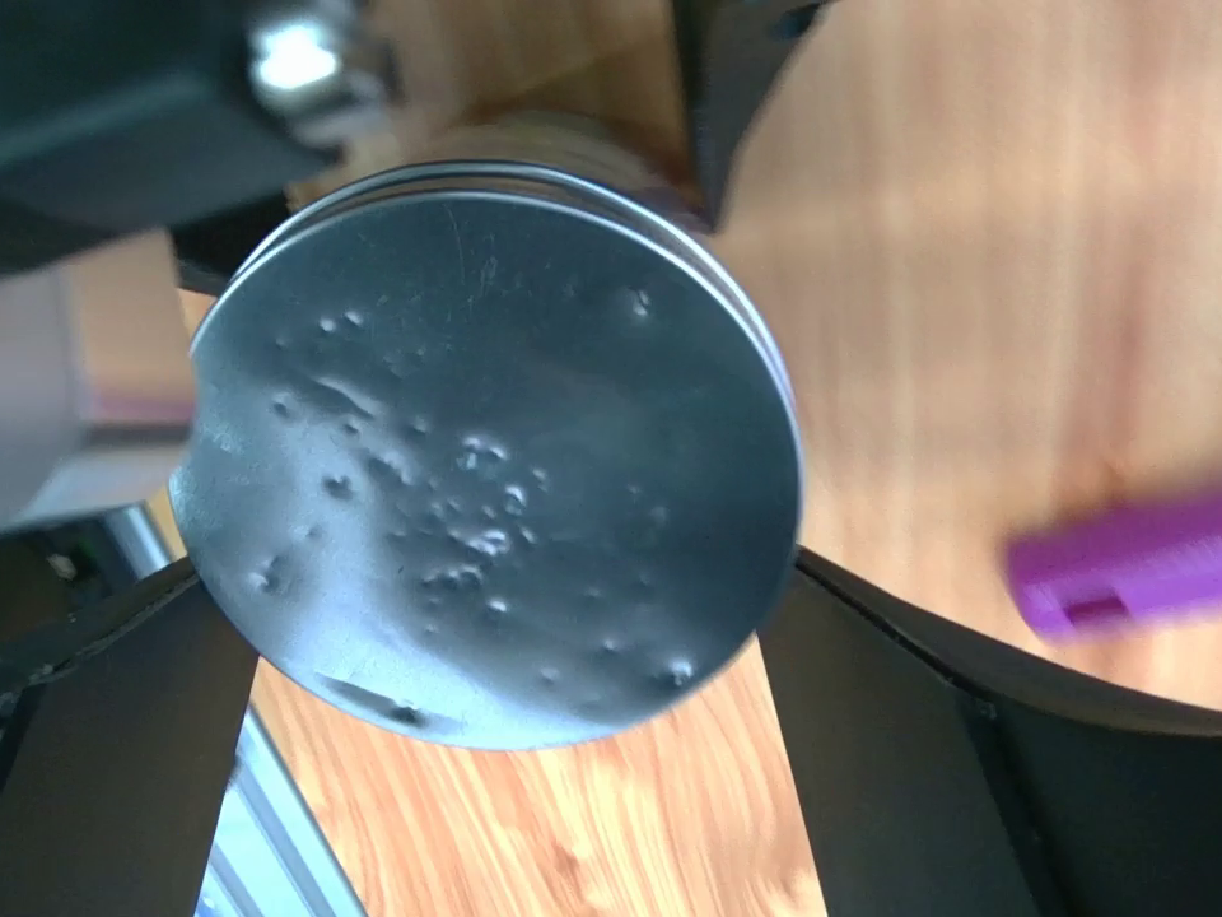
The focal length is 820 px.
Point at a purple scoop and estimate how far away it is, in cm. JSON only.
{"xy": [1167, 558], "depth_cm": 18.5}
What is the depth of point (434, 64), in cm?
17.6
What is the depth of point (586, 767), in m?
0.268
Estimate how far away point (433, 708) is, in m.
0.119
